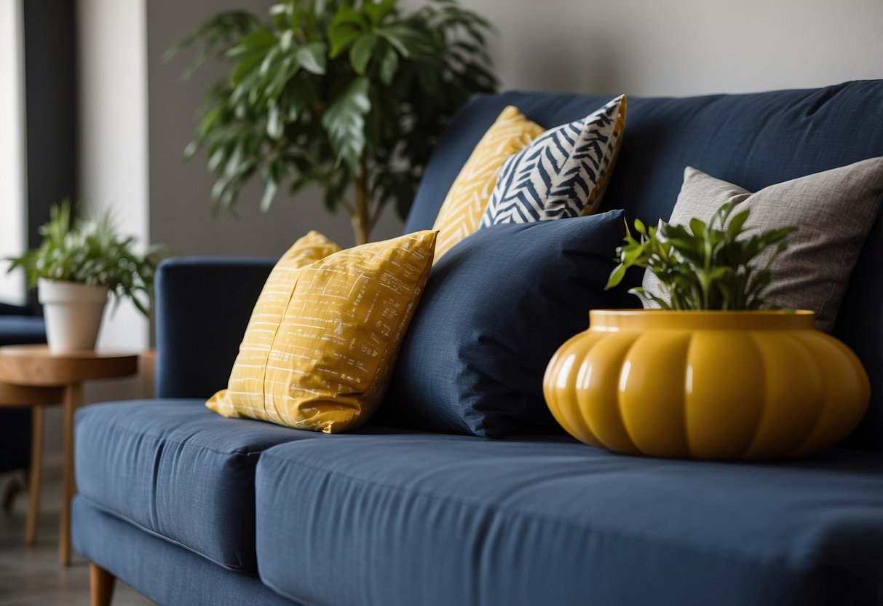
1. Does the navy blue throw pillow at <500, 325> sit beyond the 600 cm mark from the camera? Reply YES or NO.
NO
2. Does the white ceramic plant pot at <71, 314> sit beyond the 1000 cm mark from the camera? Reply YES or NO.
NO
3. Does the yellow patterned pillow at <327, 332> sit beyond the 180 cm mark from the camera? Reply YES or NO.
YES
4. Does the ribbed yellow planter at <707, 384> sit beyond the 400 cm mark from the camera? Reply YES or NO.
NO
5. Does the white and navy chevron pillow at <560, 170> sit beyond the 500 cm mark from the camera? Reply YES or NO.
NO
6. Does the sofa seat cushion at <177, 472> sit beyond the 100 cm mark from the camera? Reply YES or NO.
YES
